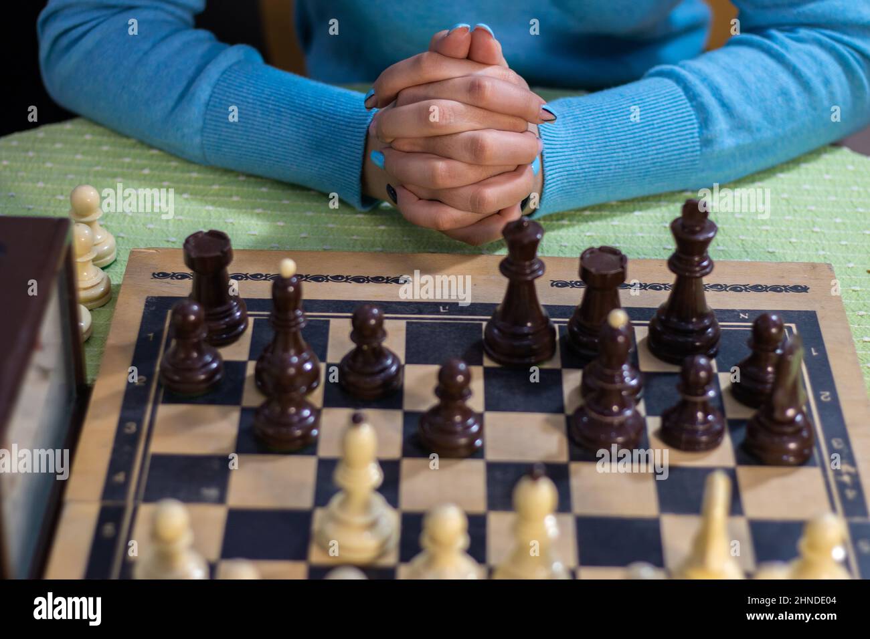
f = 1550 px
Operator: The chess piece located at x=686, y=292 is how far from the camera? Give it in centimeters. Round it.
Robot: 77
